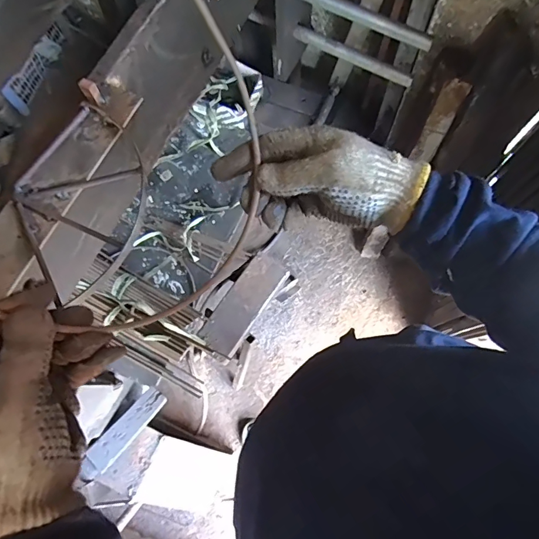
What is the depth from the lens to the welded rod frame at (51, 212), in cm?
38.3
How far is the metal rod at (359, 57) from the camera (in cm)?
84.0
